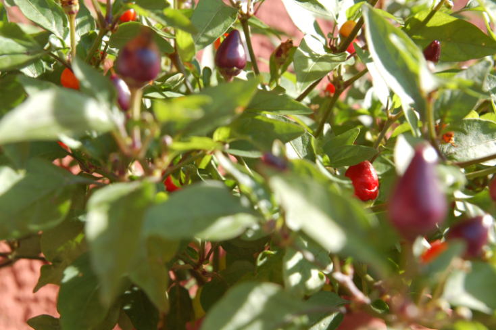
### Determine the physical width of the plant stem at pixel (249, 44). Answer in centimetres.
around 0.2 cm

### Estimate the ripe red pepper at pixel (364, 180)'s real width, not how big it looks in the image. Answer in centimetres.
around 1.0 cm

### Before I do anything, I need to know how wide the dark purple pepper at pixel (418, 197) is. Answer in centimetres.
around 1.3 cm

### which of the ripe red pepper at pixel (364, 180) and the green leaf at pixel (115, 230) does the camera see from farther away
the ripe red pepper

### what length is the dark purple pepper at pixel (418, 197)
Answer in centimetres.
around 2.2 cm

